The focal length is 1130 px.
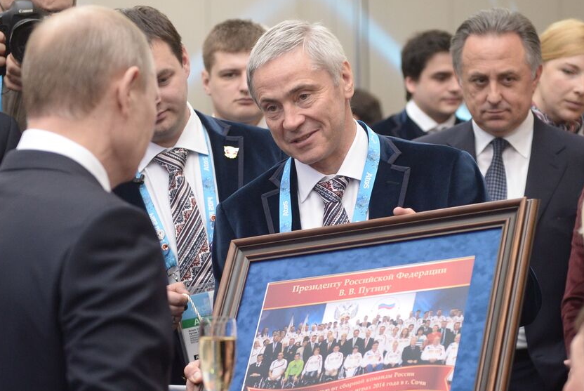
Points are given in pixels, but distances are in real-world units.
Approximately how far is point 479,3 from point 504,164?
4.68 m

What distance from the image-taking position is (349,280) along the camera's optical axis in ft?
8.74

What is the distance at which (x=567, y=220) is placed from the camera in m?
3.85

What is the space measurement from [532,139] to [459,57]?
1.53 ft

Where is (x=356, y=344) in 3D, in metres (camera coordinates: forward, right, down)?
(2.56, 0.15, 0.34)

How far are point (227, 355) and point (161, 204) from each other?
1305 millimetres

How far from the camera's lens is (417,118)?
6321mm

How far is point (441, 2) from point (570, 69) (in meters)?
3.45

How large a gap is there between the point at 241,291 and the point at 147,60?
861 millimetres

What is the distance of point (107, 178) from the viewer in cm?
209

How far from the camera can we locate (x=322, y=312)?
8.68 feet

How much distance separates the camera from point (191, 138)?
11.7 ft

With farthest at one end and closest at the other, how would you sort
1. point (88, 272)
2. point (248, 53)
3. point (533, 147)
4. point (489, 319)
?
point (248, 53) > point (533, 147) > point (489, 319) > point (88, 272)

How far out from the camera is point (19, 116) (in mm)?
4162

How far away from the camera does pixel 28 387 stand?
1.94 m

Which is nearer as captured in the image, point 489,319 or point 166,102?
point 489,319

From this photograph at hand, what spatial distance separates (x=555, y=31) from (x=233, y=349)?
136 inches

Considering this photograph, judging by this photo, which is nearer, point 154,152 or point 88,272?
point 88,272

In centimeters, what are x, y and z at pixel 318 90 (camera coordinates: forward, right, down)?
(301, 7, -28)

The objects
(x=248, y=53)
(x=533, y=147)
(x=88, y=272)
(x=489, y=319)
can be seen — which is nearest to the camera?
(x=88, y=272)

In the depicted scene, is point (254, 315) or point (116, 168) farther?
point (254, 315)

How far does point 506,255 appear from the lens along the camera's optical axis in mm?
2483

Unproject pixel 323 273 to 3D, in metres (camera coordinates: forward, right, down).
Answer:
(2.72, 0.08, 0.19)
